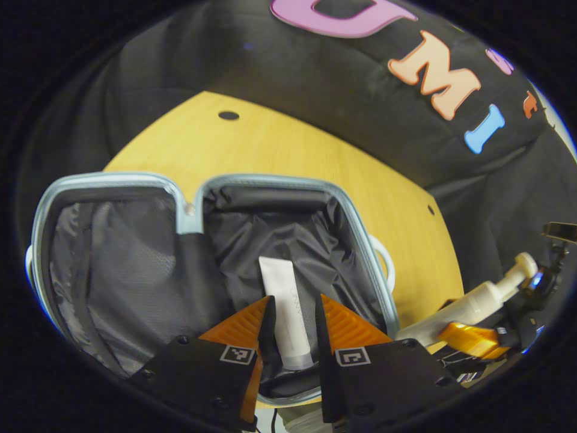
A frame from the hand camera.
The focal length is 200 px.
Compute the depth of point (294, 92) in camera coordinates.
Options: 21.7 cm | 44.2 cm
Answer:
44.2 cm
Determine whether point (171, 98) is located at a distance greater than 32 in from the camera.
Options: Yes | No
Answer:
No
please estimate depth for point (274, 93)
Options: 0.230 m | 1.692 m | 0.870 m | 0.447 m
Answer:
0.447 m
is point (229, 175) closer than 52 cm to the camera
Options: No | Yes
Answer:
Yes
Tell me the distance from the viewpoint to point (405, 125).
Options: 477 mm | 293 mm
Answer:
477 mm
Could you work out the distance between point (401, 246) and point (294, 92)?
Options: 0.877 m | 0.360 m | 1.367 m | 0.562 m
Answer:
0.562 m
